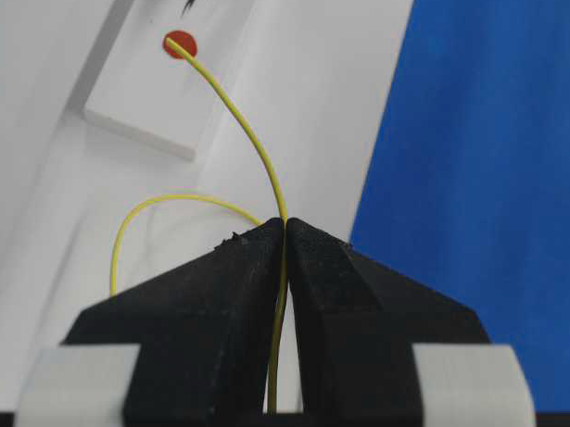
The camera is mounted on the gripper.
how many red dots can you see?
just one

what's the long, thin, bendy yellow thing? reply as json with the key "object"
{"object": "yellow cable or cord"}

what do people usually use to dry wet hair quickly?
a hair dryer

Compare the depth of the raised white block @ <154, 91> and the spot at pixel <369, 104>. Which is farther?
The spot at pixel <369, 104>

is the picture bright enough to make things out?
yes, it's bright enough

